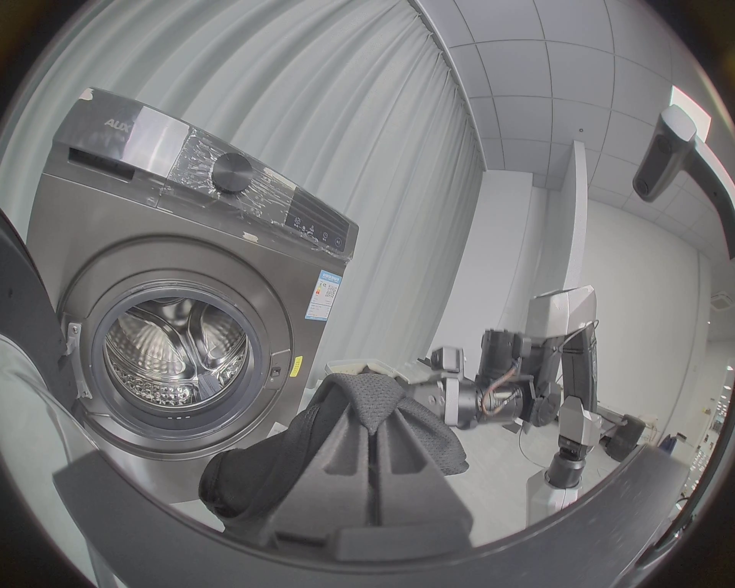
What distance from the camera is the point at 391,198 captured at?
1117 millimetres

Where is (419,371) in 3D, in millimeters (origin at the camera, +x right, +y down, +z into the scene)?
(587, 872, 2094)

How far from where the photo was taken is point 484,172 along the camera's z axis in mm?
2391

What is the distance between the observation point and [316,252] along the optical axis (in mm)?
388

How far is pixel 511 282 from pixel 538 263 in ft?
1.77

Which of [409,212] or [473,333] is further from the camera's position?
[473,333]

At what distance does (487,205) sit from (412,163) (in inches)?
70.95

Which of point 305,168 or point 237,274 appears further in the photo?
point 305,168

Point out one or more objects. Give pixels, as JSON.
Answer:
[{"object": "cloth", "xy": [367, 401]}]

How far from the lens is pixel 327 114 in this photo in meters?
0.70

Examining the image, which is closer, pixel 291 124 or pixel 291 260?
pixel 291 260

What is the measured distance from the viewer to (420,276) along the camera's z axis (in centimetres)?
167.5

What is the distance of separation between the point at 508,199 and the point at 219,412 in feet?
10.75

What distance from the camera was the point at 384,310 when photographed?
4.638ft

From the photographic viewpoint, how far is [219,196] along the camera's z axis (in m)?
0.22

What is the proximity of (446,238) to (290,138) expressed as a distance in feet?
5.36

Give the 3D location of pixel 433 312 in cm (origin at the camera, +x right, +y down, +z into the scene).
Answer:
(75.5, 21.4, 216.7)

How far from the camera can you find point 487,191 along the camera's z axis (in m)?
2.34
